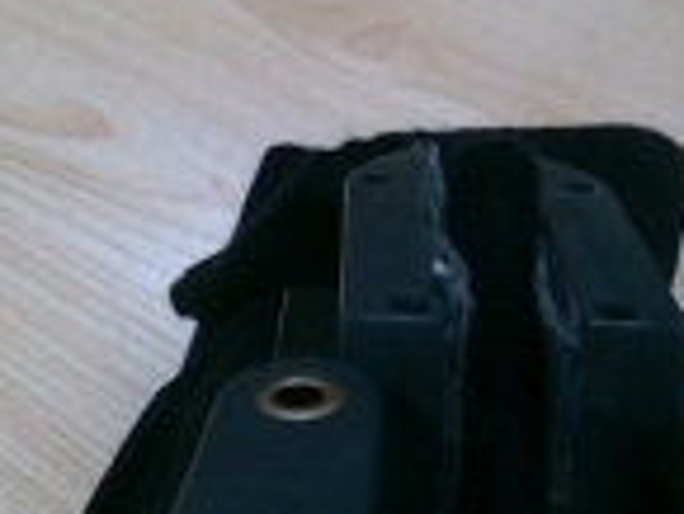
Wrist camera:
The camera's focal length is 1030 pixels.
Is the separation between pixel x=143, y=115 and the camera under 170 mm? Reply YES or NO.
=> NO
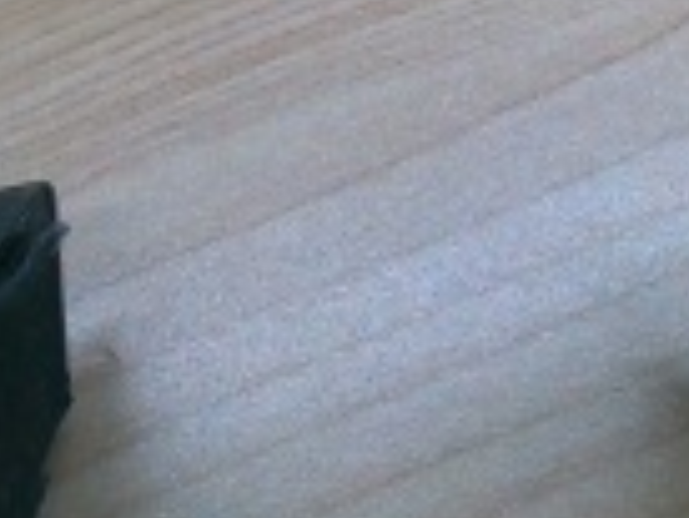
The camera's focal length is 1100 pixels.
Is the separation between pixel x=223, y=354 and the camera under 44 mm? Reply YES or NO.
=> NO
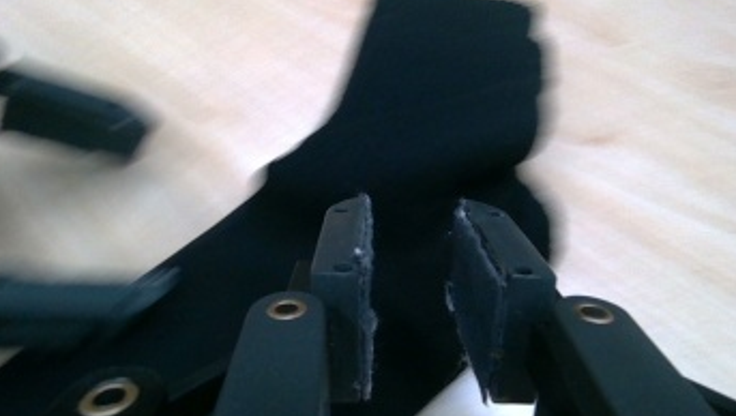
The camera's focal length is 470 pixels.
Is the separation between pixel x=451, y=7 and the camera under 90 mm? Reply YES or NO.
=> NO
